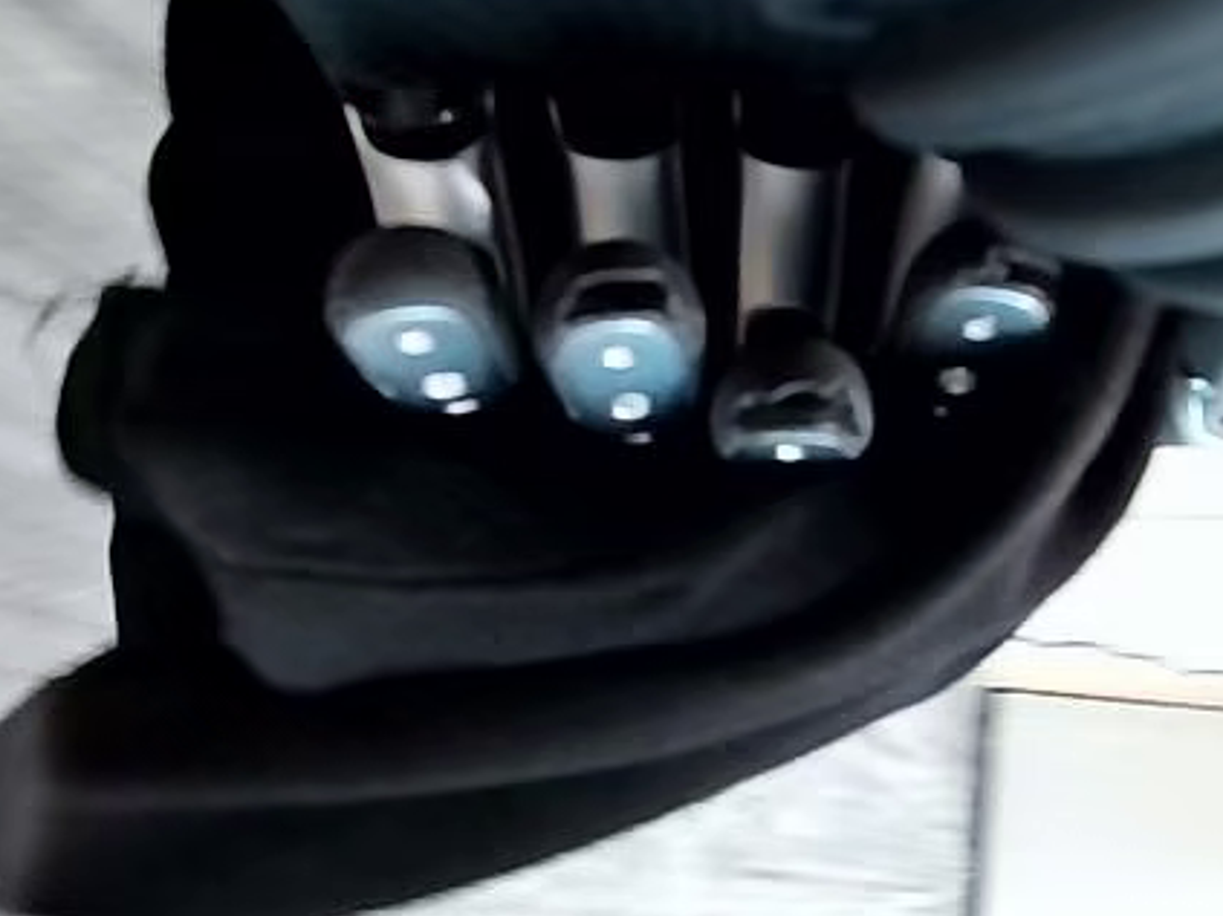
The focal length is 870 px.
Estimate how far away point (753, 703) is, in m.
0.085
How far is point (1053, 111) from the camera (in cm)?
6.2
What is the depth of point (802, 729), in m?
0.092
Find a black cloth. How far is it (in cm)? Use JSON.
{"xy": [426, 657], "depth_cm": 8.1}
